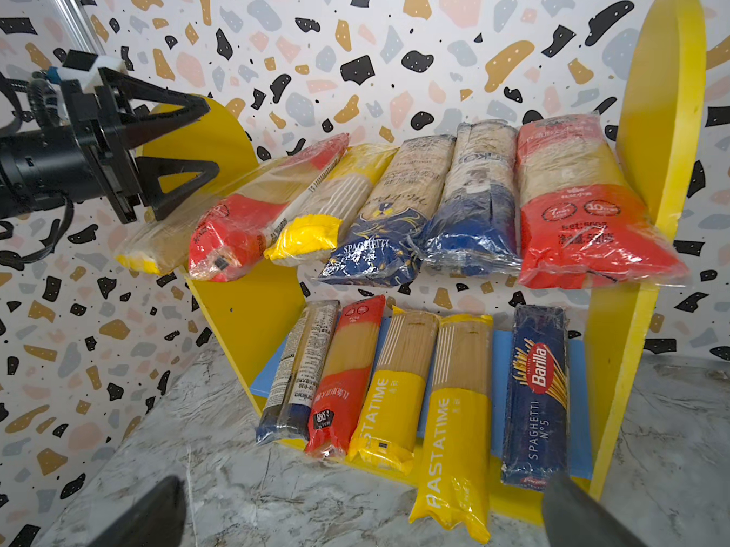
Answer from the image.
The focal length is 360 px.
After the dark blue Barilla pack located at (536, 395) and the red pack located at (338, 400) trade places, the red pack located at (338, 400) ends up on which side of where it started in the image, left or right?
right

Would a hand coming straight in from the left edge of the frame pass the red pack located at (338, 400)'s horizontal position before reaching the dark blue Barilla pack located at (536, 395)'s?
yes

